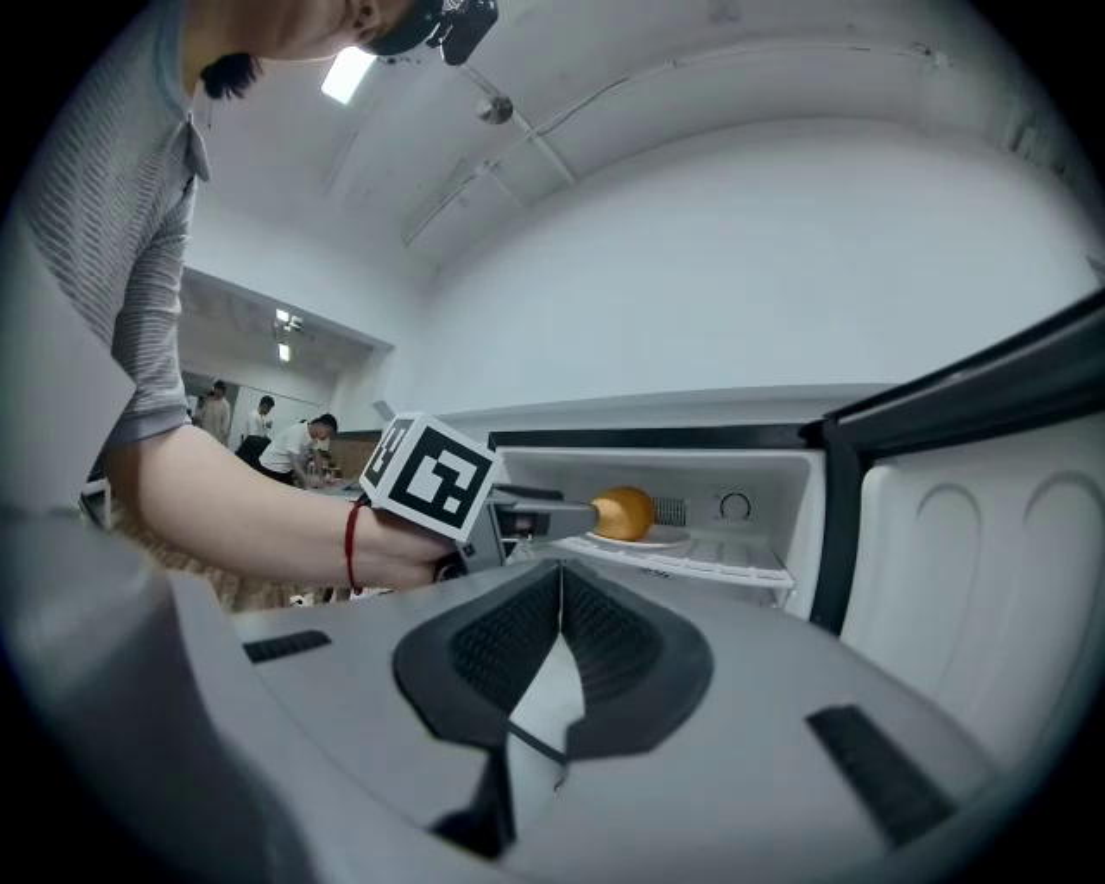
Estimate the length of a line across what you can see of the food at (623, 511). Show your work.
Actual size ≈ 6.5 cm
Opposite edges: (623, 487), (623, 541)
Size in the image = 541 − 487 = 54 px
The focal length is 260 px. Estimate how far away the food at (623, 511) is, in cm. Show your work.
Depth = focal length × actual size / size in the image = 260 × 6.5 / 54 = 31.3 cm
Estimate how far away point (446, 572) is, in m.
0.175
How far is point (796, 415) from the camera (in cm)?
73.9
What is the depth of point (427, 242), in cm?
236.8
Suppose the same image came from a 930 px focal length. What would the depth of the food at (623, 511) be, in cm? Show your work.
Depth = focal length × actual size / size in the image = 930 × 6.5 / 54 = 111.9 cm
